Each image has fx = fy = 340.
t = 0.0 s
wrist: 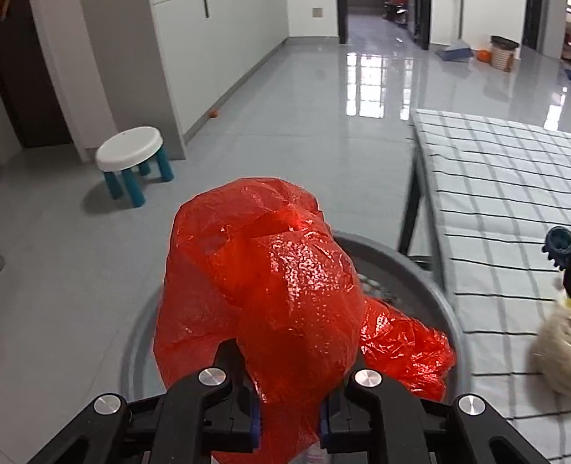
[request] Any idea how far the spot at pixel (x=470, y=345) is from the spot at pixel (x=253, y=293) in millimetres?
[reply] about 228 millimetres
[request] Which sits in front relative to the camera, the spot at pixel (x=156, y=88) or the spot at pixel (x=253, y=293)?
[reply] the spot at pixel (x=253, y=293)
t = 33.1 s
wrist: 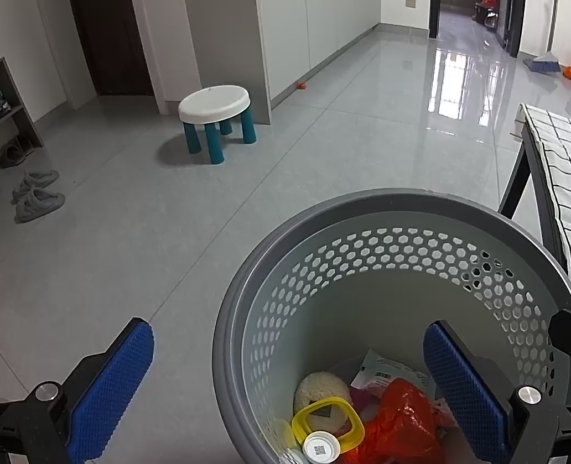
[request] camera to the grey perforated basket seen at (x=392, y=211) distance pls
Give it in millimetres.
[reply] about 284 millimetres
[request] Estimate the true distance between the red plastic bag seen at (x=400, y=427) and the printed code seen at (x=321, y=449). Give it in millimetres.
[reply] about 96 millimetres
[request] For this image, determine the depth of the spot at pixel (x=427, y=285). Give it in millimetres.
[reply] about 325 millimetres
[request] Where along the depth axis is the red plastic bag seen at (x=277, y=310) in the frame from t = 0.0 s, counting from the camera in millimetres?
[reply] about 82 millimetres
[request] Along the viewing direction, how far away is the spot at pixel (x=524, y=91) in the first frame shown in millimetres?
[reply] about 1879 millimetres
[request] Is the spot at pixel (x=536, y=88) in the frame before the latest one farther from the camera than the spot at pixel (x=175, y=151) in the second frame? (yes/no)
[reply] yes
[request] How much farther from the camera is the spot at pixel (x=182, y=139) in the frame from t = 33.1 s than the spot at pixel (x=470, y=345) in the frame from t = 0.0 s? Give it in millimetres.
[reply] 1100 millimetres
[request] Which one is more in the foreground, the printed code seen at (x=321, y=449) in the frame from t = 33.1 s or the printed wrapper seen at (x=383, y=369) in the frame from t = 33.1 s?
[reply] the printed code
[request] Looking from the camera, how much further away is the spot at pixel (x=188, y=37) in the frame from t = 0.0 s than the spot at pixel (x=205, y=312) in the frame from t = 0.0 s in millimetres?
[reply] about 1107 millimetres
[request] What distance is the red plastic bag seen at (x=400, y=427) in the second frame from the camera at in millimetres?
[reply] about 269 millimetres
